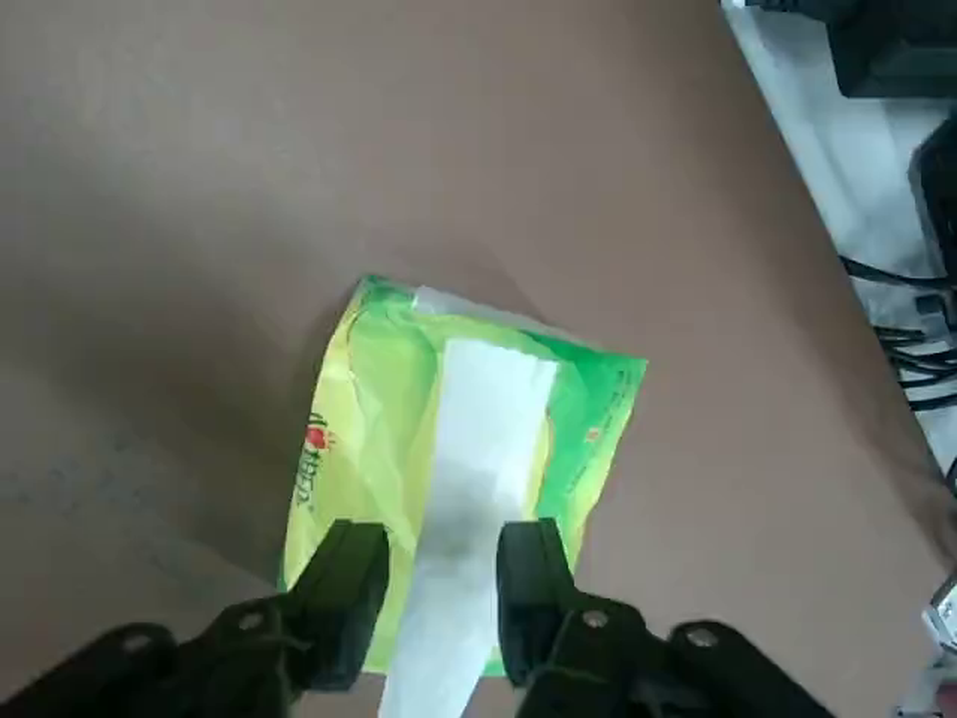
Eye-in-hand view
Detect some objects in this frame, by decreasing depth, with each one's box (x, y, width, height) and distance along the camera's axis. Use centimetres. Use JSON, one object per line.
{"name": "black power adapter", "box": [733, 0, 224, 99], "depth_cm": 25.2}
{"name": "green yellow plastic package", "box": [280, 277, 366, 396], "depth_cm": 18.6}

